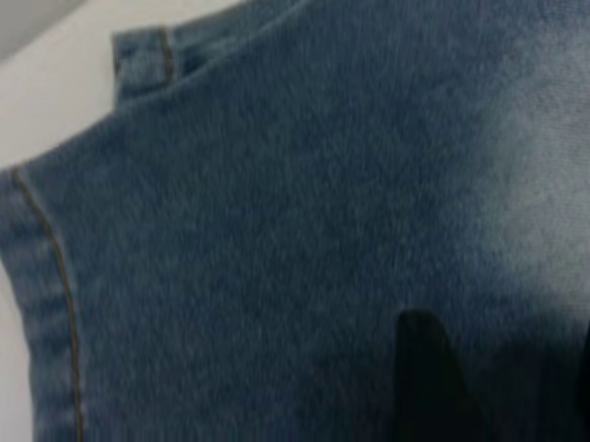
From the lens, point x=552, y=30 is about 0.157 m away.
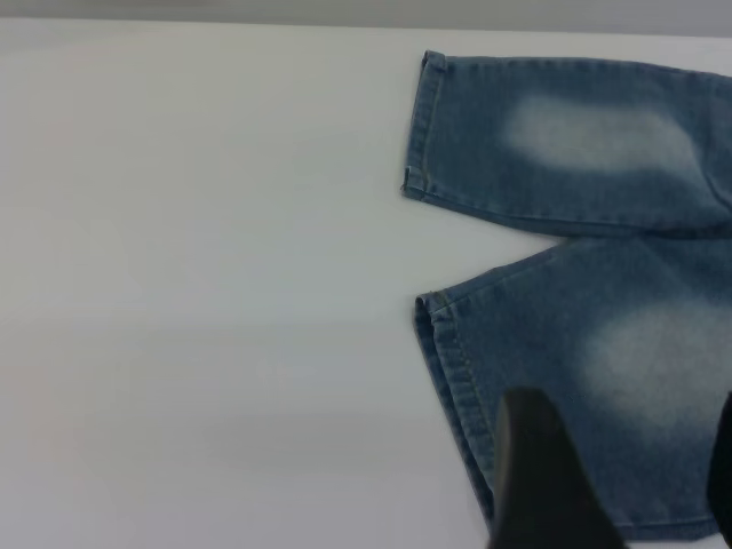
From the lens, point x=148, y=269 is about 0.513 m away.
